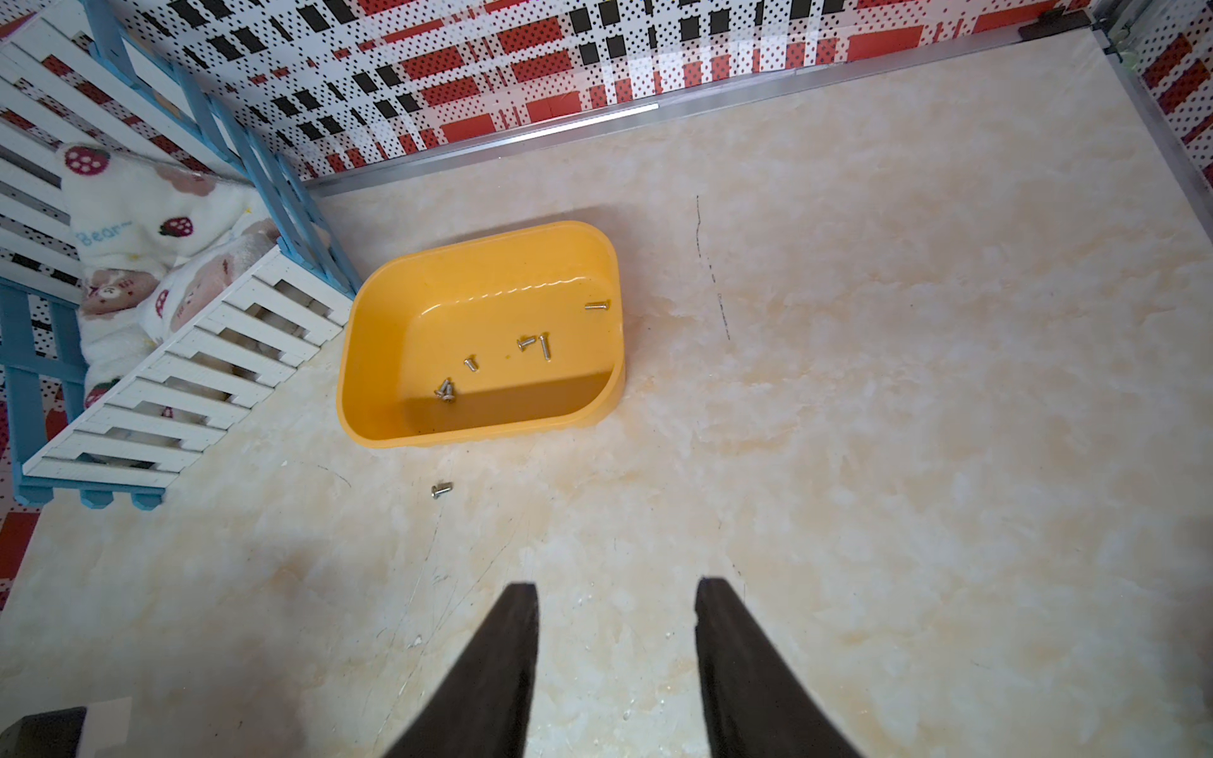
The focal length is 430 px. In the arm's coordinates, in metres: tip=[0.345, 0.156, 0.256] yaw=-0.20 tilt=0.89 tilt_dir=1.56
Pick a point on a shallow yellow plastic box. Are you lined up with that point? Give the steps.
Shallow yellow plastic box: pixel (448, 306)
Spot straight below the gripper: (686, 586)
Gap right in the image ≈ -0.224 m
Gap up in the image ≈ 0.238 m
Image right, in the arm's axes = (cos(yaw), sin(yaw)) = (cos(-0.20), sin(-0.20)) = (0.980, -0.199)
Image up, in the arm's axes = (-sin(yaw), cos(yaw)) = (0.199, 0.980)
Move = gap right × image right + gap up × image up = -0.224 × (0.980, -0.199) + 0.238 × (0.199, 0.980) = (-0.172, 0.278) m
Goal = tip + move = (0.345, 0.156) + (-0.172, 0.278) = (0.173, 0.434) m
Distance to move = √((-0.172)² + 0.278²) = 0.327 m
Lined up (within 0.02 m)? 0.327 ≥ 0.02, so no
